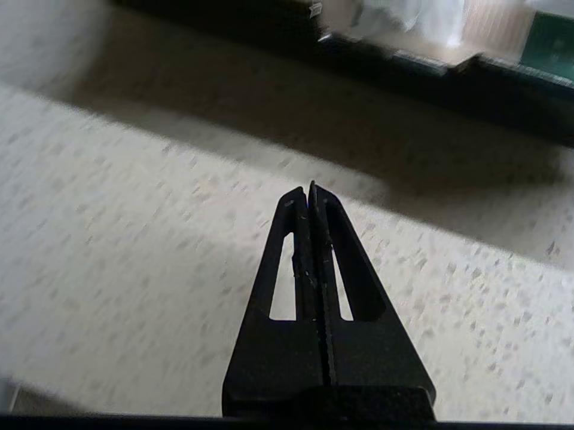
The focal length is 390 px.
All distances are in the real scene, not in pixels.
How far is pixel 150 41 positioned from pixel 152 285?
0.343 feet

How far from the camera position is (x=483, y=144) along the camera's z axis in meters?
0.163

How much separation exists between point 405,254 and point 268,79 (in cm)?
9.4

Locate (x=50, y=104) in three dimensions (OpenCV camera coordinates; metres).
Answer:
(-0.102, -0.048, 0.165)

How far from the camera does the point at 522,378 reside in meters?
0.168

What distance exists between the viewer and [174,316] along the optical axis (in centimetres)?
17.0

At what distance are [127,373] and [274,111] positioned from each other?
0.133 metres

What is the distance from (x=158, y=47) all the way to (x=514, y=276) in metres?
0.178

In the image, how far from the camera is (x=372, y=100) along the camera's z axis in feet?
0.535

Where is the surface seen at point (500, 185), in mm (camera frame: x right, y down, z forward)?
(89, -12, 164)

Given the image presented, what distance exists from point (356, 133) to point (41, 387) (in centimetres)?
18.2

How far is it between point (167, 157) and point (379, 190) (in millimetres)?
91

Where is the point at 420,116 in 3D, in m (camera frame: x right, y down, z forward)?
(0.055, -0.041, 0.163)

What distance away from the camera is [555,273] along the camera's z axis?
16.6 centimetres

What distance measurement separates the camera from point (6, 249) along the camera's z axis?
0.170 metres

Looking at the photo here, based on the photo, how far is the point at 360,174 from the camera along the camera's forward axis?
165 mm

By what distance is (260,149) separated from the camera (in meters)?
0.165

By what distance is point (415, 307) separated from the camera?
16.8 cm
